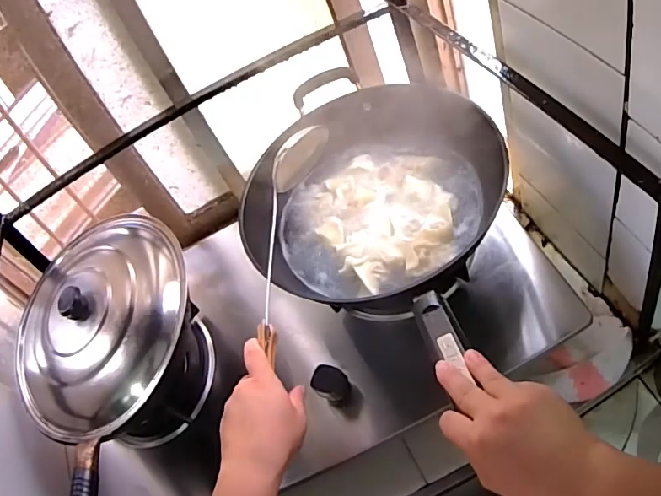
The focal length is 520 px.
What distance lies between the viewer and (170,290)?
2.033 feet

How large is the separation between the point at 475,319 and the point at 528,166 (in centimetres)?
24.5

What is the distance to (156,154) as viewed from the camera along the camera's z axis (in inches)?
32.04

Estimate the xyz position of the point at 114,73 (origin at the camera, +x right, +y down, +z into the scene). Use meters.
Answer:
(-0.324, -0.243, 0.684)

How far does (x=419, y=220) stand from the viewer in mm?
617

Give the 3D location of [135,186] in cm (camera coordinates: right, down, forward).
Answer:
(-34.2, -9.9, 85.8)

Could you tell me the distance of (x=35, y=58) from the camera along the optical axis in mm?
604

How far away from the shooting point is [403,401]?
0.702 meters

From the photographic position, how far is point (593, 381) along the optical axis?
0.578 meters

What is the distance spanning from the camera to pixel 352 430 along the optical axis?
2.482 feet

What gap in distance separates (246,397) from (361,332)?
0.936ft

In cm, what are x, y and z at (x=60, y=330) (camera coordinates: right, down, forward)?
(-36.7, 11.3, 62.7)

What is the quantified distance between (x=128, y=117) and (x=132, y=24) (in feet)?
0.520

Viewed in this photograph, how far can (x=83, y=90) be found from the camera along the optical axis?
0.683 m

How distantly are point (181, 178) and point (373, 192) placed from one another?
0.375m

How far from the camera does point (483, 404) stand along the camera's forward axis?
35.3 cm

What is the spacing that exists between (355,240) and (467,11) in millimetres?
454
